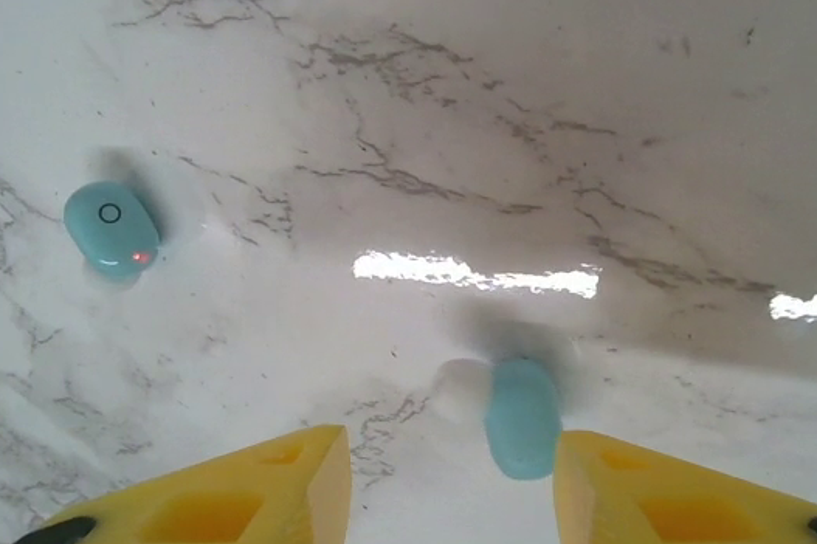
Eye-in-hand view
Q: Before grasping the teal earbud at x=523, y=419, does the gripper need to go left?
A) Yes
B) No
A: B
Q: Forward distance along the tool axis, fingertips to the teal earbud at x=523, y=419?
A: 0.013 metres
